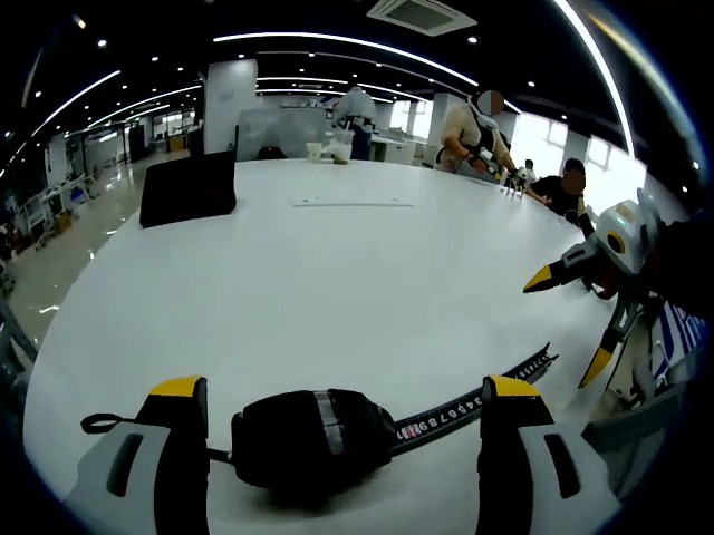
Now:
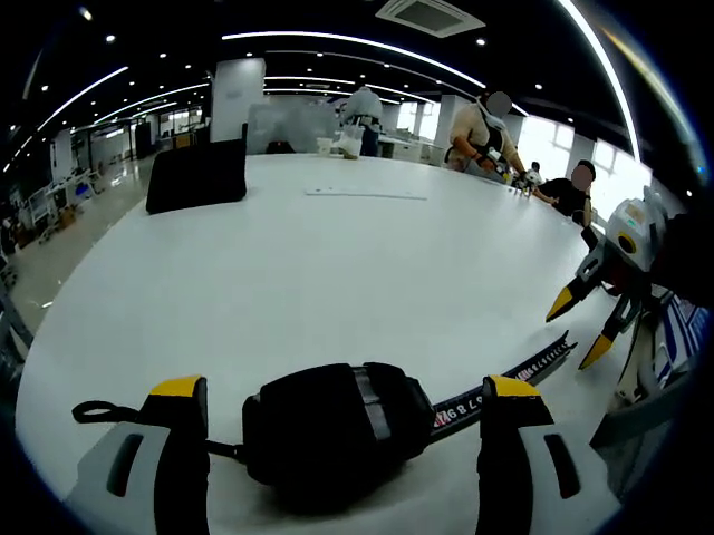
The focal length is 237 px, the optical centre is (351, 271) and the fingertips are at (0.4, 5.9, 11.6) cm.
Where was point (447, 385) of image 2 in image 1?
[431, 393]
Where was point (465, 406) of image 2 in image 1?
[456, 411]
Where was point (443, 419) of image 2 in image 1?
[414, 431]
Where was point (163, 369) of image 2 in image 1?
[162, 374]
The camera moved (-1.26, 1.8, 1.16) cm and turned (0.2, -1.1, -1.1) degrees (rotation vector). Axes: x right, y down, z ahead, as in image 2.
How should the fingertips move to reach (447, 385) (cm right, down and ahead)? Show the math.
Same point in image 1: (431, 393)
Lens distortion: too large to triangulate
Depth by eye ≈ 16.3 cm
Right of the camera ≈ 7.7 cm
Down from the camera ≈ 9.2 cm
Offset = (right, down, depth) - fingertips = (7.7, 9.2, 16.3) - (0.4, 5.9, 11.6) = (7.3, 3.3, 4.7) cm
Between the fingers? no
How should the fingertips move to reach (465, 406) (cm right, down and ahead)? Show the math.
Same point in image 1: (456, 411)
Lens distortion: too large to triangulate
Depth by eye ≈ 14.1 cm
Right of the camera ≈ 8.5 cm
Down from the camera ≈ 10.1 cm
Offset = (right, down, depth) - fingertips = (8.5, 10.1, 14.1) - (0.4, 5.9, 11.6) = (8.1, 4.2, 2.5) cm
Between the fingers? no
